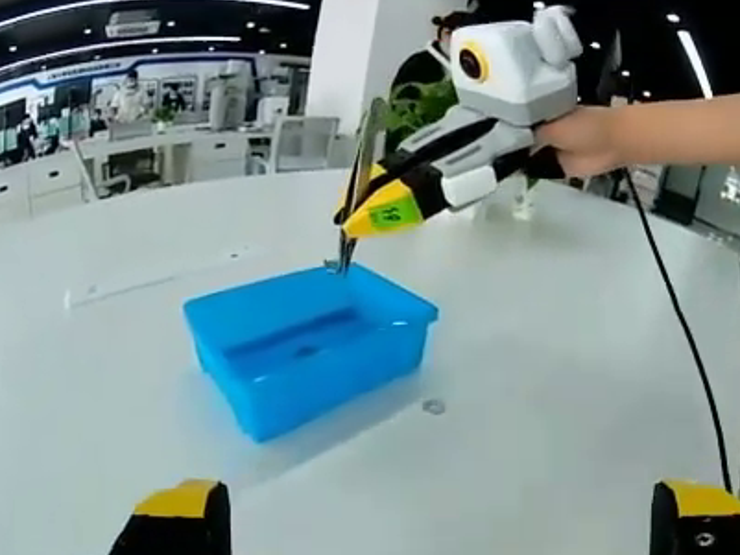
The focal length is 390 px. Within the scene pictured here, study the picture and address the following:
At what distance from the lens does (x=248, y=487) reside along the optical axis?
0.19 meters

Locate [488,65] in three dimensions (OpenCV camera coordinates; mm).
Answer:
(67, -133, 208)

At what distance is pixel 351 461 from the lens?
21.8cm

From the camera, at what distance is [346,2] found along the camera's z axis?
295.8cm

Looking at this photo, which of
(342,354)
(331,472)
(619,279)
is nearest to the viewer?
(331,472)

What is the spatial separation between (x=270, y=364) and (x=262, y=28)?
241.96 inches

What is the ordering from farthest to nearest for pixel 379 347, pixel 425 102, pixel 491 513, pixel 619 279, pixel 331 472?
pixel 425 102, pixel 619 279, pixel 379 347, pixel 331 472, pixel 491 513

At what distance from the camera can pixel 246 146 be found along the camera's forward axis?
249.9cm

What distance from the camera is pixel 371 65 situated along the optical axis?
290.2 cm

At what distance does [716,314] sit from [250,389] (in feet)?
2.28

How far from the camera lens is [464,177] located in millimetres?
224

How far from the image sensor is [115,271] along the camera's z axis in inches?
17.23

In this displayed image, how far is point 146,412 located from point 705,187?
6.03 meters

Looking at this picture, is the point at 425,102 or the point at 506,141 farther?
the point at 425,102

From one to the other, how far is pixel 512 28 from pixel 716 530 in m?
0.26

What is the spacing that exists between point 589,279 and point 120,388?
0.61 m

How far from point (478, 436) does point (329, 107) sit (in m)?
3.56

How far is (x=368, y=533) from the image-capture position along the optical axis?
17.2 centimetres

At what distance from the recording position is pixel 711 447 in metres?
0.21

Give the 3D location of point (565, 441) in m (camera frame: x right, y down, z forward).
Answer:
(0.136, 0.116, 0.233)

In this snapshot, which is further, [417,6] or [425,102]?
[417,6]

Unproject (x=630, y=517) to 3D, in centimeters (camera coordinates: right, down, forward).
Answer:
(15.5, 14.7, 16.5)

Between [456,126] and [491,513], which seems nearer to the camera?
[491,513]
